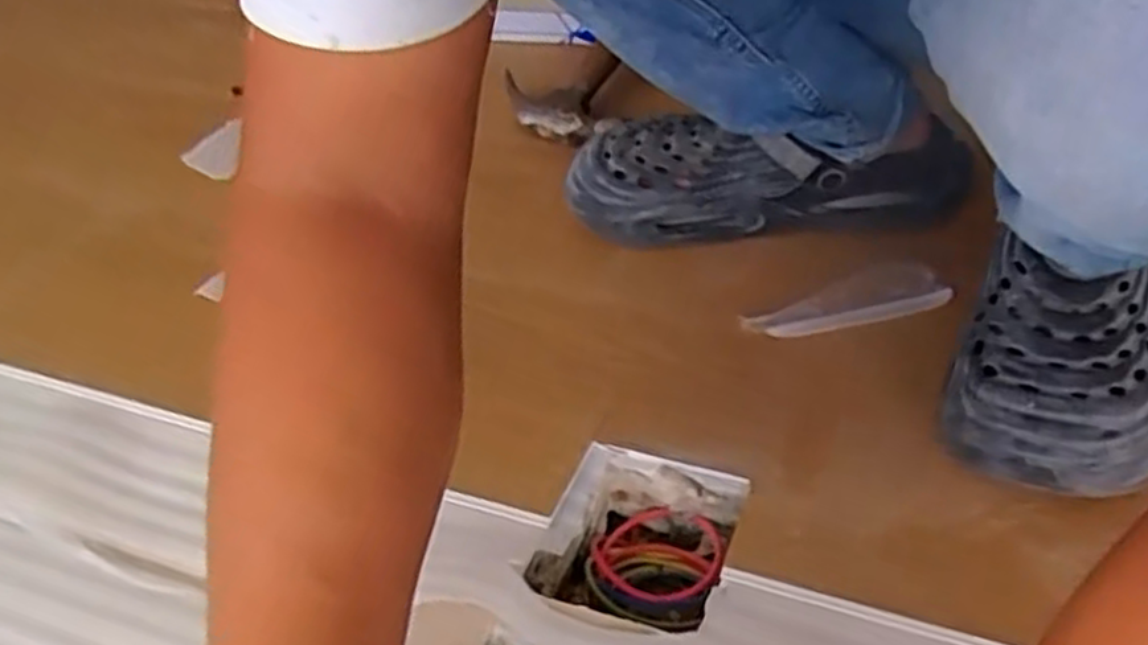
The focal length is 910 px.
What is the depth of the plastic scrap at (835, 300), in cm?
61.9
